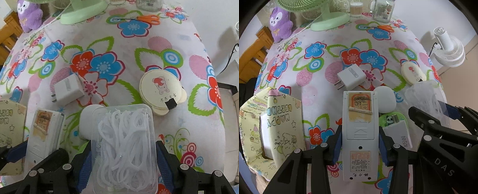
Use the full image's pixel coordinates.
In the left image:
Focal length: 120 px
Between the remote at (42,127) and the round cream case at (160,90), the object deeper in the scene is the round cream case.
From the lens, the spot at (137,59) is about 228mm away.
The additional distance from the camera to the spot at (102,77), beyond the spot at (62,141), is 37mm.
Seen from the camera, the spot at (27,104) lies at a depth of 225mm.
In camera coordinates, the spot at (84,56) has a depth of 248mm.
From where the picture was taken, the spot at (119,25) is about 280mm away.
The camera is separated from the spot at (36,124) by 129mm.
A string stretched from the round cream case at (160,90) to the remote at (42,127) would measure 182mm.
